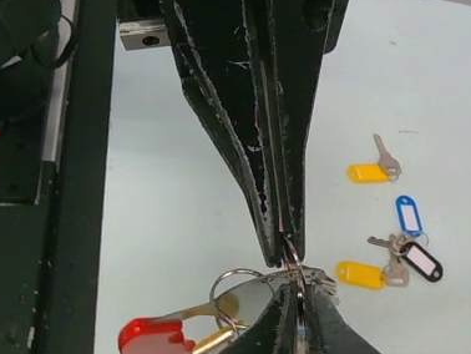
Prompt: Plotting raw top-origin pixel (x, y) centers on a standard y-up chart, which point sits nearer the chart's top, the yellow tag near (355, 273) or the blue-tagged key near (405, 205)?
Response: the yellow tag

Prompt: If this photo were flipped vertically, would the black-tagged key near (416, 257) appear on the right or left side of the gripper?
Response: right

